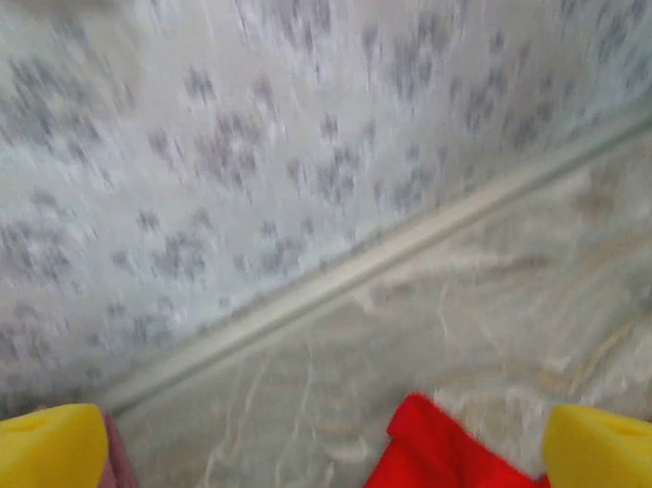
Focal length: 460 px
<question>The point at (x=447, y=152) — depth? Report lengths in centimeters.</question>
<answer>35.2</answer>
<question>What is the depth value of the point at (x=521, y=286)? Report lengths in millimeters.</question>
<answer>358</answer>
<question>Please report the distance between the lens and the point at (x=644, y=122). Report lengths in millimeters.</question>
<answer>418</answer>
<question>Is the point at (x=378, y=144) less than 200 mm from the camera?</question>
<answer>no</answer>
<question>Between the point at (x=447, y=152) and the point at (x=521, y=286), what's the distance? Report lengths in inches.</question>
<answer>4.7</answer>
